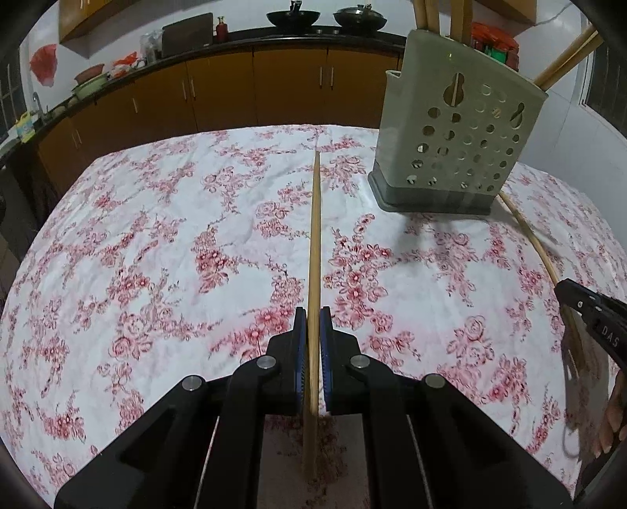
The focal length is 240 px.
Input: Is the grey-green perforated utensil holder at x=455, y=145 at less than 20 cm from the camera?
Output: yes
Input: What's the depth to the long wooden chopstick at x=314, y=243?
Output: Depth: 15.5 cm.
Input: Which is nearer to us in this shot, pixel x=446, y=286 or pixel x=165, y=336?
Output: The closer one is pixel x=165, y=336.
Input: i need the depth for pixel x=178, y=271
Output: Estimated at 14.9 cm.
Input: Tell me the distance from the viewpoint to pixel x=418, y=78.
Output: Its depth is about 10.7 cm.
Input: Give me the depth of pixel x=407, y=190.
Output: Depth: 18.1 cm.
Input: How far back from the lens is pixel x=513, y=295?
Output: I'd say 14.1 cm.
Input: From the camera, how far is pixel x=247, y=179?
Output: Looks like 21.6 cm.
